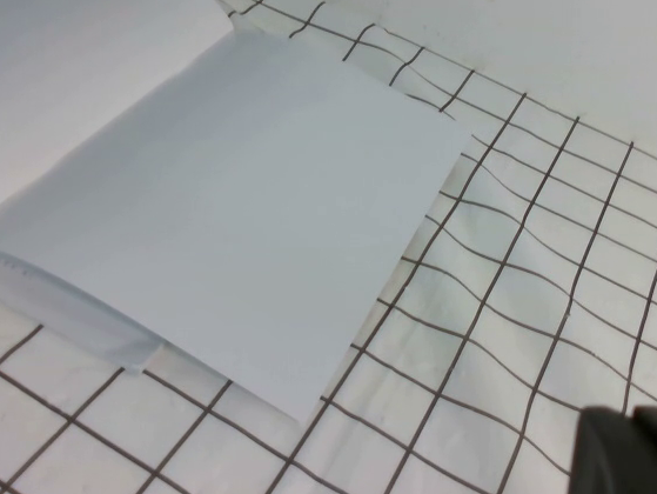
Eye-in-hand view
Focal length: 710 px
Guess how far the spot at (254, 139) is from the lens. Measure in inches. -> 19.2in
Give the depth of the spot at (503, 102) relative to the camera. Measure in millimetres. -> 593mm
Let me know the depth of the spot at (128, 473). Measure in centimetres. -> 32.6cm
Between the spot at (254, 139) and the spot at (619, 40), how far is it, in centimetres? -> 29.3cm
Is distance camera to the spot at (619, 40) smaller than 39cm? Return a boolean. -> false
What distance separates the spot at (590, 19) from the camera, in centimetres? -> 55.1cm
